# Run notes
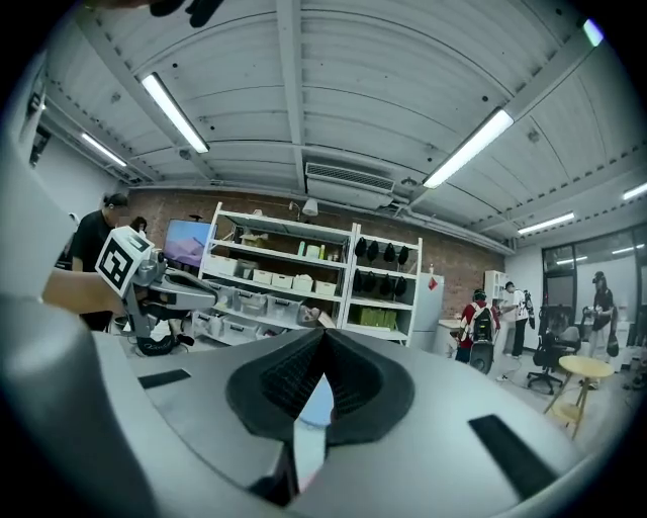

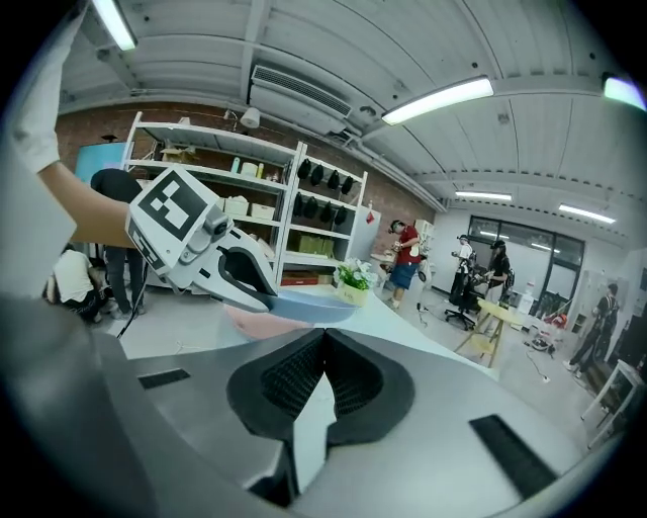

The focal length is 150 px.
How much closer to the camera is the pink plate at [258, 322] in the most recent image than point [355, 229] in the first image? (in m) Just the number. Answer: 1.64
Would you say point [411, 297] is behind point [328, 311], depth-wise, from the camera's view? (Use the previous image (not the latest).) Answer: no
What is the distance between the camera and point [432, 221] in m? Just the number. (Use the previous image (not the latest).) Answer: 2.43
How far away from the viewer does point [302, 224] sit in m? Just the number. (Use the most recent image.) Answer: 2.43
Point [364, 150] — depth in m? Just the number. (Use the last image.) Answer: 2.29
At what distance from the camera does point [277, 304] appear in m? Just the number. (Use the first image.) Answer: 1.80
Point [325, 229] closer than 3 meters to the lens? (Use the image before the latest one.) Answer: yes
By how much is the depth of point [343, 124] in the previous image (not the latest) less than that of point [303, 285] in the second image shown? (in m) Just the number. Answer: 0.79
